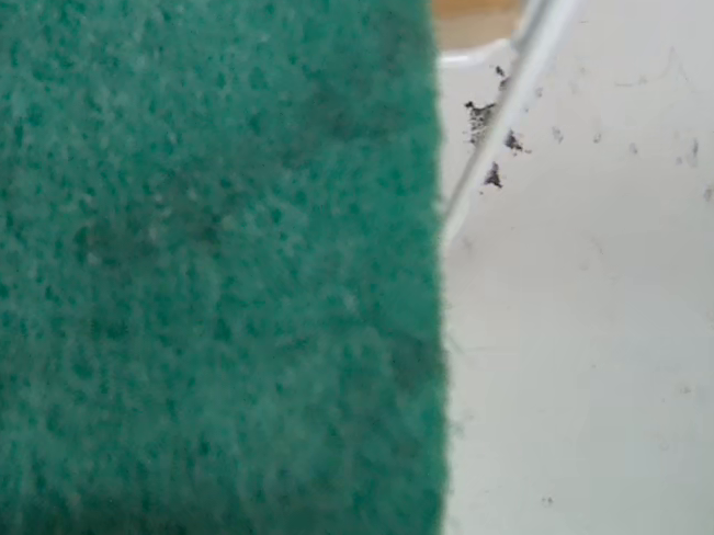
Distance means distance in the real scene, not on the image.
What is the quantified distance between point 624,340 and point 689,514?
0.065 metres

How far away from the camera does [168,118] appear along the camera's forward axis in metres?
0.076

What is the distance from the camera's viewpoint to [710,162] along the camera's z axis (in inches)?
16.45

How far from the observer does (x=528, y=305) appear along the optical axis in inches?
15.00

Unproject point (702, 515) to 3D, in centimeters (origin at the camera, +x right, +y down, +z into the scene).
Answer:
(12.4, 8.5, 35.7)

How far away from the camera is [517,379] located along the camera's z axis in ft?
1.206

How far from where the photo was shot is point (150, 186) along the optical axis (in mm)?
76

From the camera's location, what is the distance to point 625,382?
373mm

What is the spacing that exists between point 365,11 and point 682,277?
0.342m

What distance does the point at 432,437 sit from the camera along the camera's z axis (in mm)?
87

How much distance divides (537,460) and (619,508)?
3.1 cm

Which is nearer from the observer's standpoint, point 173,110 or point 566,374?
point 173,110

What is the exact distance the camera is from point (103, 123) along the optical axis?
74 mm

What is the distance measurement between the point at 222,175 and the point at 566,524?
302mm

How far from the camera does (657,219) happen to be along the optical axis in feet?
1.324

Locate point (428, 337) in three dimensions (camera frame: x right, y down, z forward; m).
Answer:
(0.006, 0.006, 0.086)

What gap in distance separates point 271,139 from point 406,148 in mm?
14

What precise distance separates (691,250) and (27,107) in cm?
37.3

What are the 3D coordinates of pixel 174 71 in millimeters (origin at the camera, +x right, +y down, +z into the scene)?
(-19, -19, 76)
